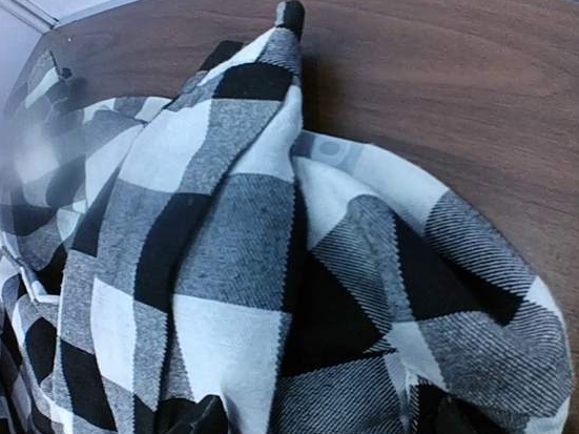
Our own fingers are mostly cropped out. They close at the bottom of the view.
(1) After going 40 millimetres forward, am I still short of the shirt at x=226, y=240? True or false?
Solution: False
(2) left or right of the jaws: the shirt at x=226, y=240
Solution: Left!
